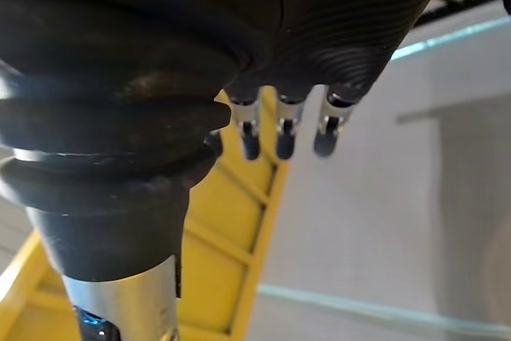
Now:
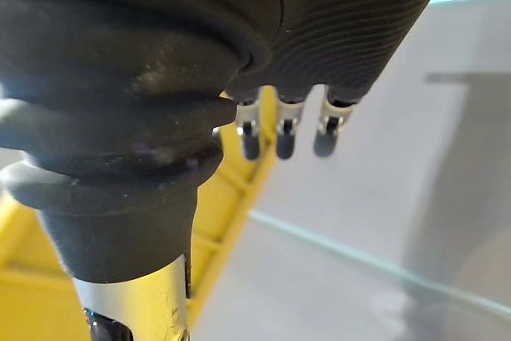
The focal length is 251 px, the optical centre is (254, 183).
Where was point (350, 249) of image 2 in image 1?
[376, 306]
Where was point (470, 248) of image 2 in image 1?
[504, 277]
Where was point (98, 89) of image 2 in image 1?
on the gripper
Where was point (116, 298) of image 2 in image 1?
on the gripper
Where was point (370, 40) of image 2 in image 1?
on the gripper
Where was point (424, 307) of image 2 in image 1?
out of view
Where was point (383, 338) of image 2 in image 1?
out of view
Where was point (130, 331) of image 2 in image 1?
on the gripper
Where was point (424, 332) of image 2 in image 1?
out of view
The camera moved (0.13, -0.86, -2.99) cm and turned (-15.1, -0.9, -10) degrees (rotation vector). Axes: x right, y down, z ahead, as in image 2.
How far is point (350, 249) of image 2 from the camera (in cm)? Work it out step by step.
In image 1: (376, 306)
Lens distortion: small
Corrected for the turn = (376, 306) rotated by (15.1, 0.9, 10) degrees = (353, 250)
Parallax in x = 353 - 350 = 3 px, too small to triangulate
Estimated depth ≈ 87.4 cm
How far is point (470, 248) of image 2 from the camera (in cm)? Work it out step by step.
In image 1: (504, 277)
Lens distortion: small
Corrected for the turn = (504, 277) rotated by (15.1, 0.9, 10) degrees = (478, 247)
Parallax in x = 478 - 470 = 8 px, too small to triangulate
Estimated depth ≈ 70.6 cm
